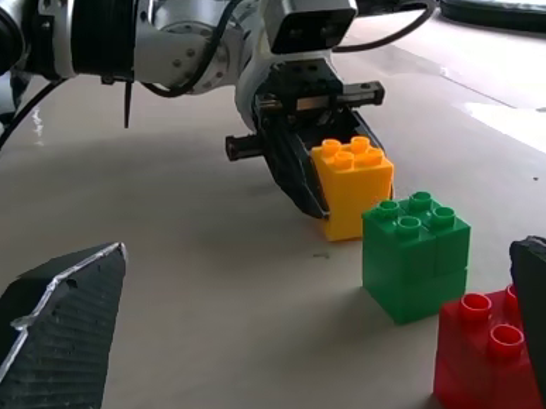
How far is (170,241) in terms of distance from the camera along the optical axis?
28.5 cm

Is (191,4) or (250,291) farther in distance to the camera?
(191,4)

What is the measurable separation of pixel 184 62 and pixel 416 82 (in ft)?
0.714

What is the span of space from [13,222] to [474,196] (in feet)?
0.842

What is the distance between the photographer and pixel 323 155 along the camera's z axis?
270mm

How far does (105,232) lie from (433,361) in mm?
182

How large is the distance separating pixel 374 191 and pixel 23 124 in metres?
0.336

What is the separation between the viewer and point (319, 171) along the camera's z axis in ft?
0.894

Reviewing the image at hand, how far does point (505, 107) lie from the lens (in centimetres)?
41.1

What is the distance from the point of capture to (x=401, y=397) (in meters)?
0.186

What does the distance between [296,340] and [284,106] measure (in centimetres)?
13.7

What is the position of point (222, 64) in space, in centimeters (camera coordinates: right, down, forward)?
(-3.4, -9.3, 36.7)

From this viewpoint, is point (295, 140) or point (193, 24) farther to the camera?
point (193, 24)

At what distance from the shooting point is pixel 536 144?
0.351 metres

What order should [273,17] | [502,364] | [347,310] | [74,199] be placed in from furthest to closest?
[74,199]
[273,17]
[347,310]
[502,364]

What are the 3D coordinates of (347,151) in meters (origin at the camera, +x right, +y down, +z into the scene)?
(0.036, -0.026, 0.271)

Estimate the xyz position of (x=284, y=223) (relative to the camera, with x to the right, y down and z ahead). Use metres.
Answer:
(0.005, 0.010, 0.293)

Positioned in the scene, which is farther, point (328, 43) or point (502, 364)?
point (328, 43)

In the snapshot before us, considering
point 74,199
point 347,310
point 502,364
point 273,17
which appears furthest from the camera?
point 74,199

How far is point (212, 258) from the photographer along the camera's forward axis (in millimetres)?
268

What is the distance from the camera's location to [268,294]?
9.53 inches

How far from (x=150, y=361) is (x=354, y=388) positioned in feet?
0.250

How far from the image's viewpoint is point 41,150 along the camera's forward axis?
16.14 inches
